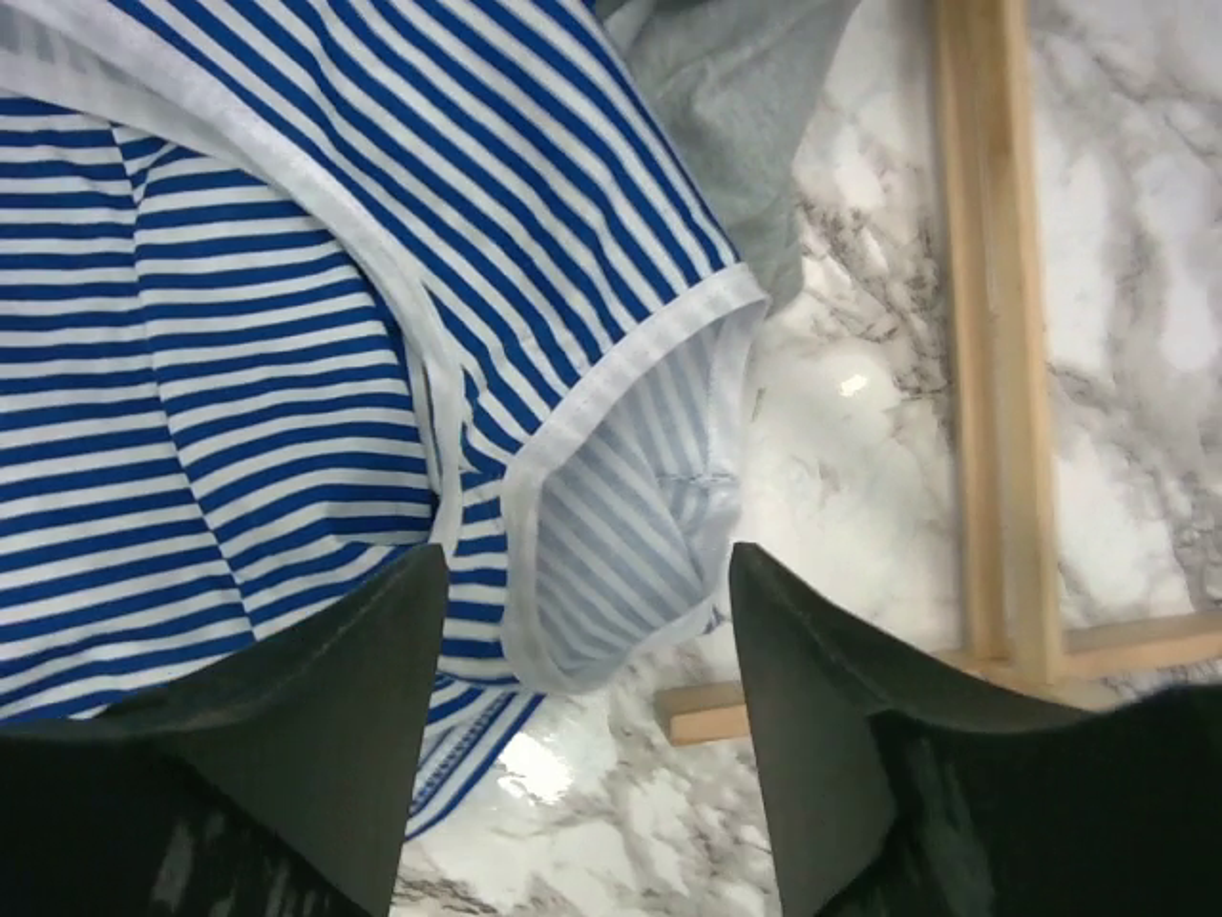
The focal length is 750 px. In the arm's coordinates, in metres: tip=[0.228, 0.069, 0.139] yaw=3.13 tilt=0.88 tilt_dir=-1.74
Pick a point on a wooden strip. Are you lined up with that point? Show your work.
Wooden strip: at (984, 325)
Where the gripper would land if lowered straight down: (537, 516)
Offset right in the picture ≈ 0.169 m
Offset up in the picture ≈ 0.069 m
Picture right, in the arm's axes = (cos(yaw), sin(yaw)) = (cos(3.13), sin(3.13)) = (-1.000, 0.012)
Picture up, in the arm's axes = (-sin(yaw), cos(yaw)) = (-0.012, -1.000)
Move = offset right × picture right + offset up × picture up = 0.169 × (-1.000, 0.012) + 0.069 × (-0.012, -1.000) = (-0.170, -0.067) m
Goal = tip + move = (0.228, 0.069) + (-0.170, -0.067) = (0.058, 0.002) m
Length of the move = √((-0.170)² + (-0.067)²) = 0.183 m
Lined up (within 0.02 m)? 0.183 ≥ 0.02, so no
